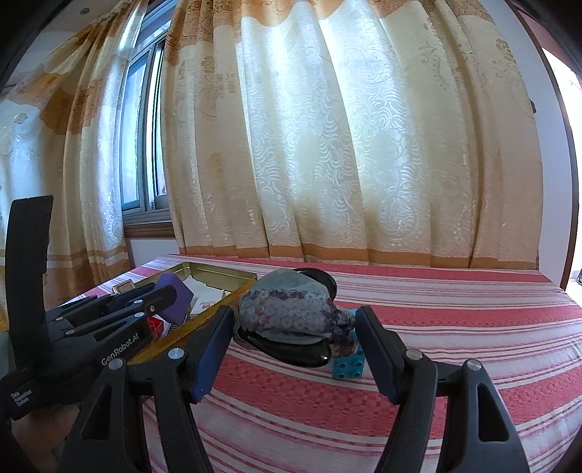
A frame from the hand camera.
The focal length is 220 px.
Question: From the camera, how far is the point at (345, 198)? Measure in millimeters. Leave out the unit.
Answer: 458

Question: which one closer to camera, the point at (276, 202) or the point at (382, 159)?
Answer: point at (382, 159)

Question: What's the z-distance of the point at (306, 386) from the camera? Measure in millimeters. Leave out the unit.
Answer: 192

Question: Quick check: how far is the point at (306, 386) from the point at (318, 170)? Measure in millimeters. Leave out the unit.
Answer: 418

Question: What's the range from the camera to the point at (377, 90)? Measure in millimeters. Leave out the unit.
Answer: 357

